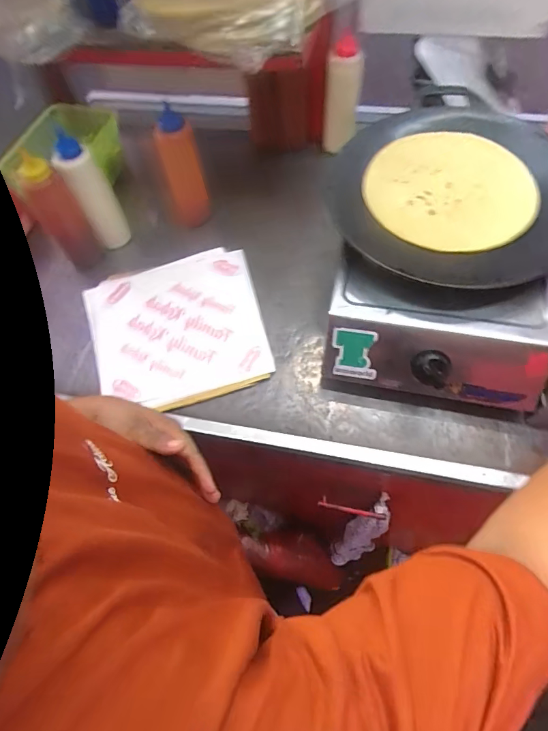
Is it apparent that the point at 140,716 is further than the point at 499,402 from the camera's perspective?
No

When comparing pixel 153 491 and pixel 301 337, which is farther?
pixel 301 337

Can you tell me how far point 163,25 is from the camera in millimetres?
534

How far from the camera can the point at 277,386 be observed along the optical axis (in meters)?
0.632

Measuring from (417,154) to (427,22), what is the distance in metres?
0.324

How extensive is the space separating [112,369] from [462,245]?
20.56 inches

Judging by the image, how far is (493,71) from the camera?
1405 mm

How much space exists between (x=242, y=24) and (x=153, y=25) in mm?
122

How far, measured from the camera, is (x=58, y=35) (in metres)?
0.559

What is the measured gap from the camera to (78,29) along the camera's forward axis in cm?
56.0

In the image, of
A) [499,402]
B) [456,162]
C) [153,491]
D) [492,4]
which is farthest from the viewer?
[492,4]

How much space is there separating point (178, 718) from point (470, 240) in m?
0.556

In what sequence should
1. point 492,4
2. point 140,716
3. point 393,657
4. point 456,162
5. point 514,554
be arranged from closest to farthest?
point 140,716
point 393,657
point 514,554
point 456,162
point 492,4

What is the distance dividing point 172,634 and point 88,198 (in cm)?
68.2

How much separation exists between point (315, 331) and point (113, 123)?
1.858ft

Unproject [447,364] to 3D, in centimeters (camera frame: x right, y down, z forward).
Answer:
(21.7, -0.1, 53.3)

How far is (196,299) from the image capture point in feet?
2.316

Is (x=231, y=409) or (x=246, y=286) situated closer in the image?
(x=231, y=409)

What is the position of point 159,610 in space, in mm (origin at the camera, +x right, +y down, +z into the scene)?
(-60, 128, 223)

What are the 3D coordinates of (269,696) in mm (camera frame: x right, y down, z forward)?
(-2, 148, 191)

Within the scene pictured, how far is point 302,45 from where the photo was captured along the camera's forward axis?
0.540 meters

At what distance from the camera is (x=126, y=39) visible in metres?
0.536

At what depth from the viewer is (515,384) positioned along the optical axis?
1.736 ft
